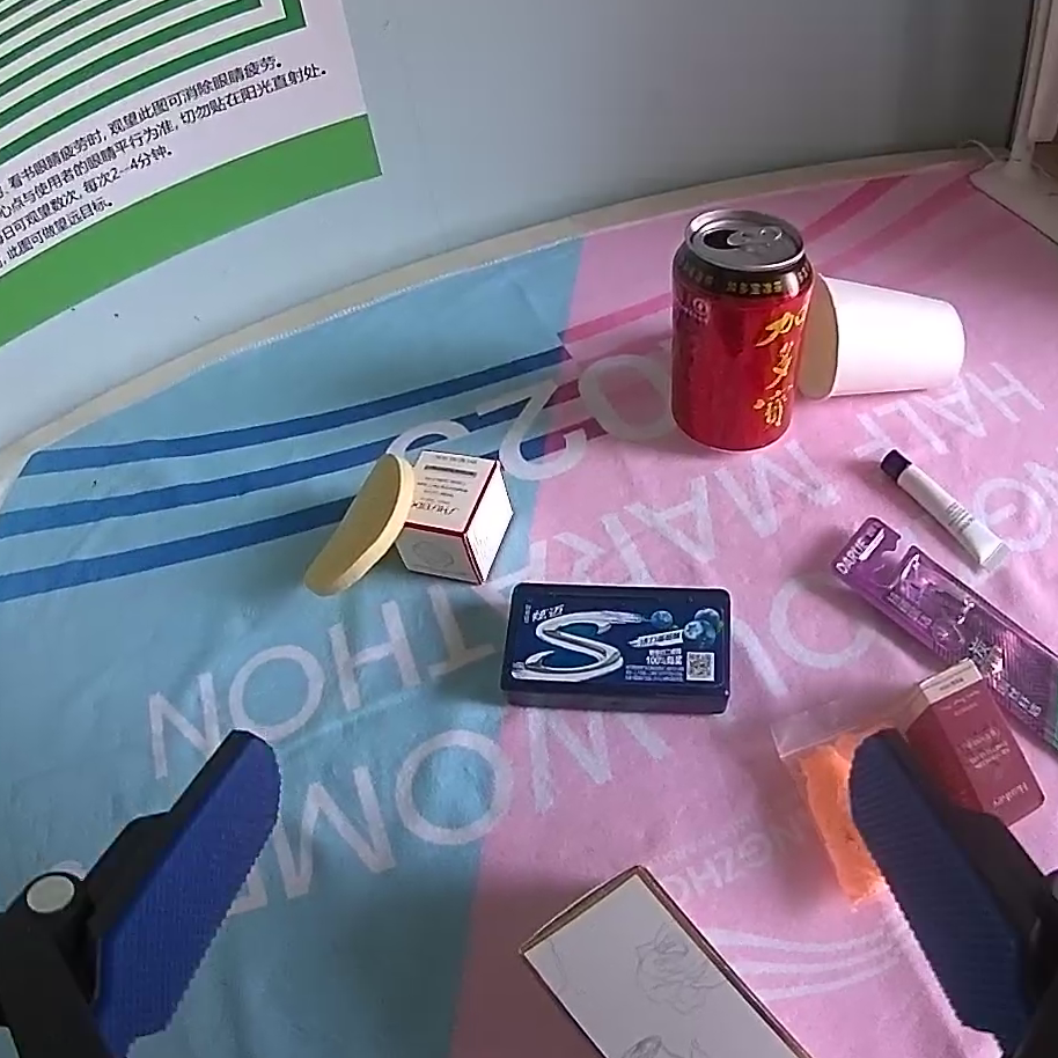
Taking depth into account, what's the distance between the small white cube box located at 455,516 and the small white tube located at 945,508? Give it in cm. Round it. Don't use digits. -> Twenty-four centimetres.
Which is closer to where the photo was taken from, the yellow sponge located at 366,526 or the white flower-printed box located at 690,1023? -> The white flower-printed box.
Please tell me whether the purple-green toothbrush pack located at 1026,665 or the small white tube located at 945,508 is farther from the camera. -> The small white tube.
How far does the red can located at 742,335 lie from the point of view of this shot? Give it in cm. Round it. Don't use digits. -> Thirty centimetres.
